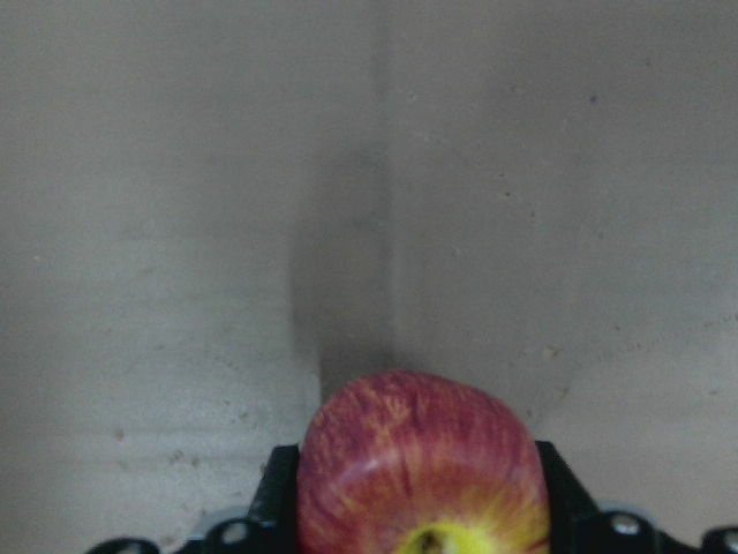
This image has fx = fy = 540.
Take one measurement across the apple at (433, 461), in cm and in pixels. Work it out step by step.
Real size ≈ 5.6 cm
Edge pixels: (300, 461), (540, 461)
Size in pixels = 540 − 300 = 240 px
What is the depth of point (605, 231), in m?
0.161
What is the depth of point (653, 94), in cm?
15.6
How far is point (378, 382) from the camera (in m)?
0.133
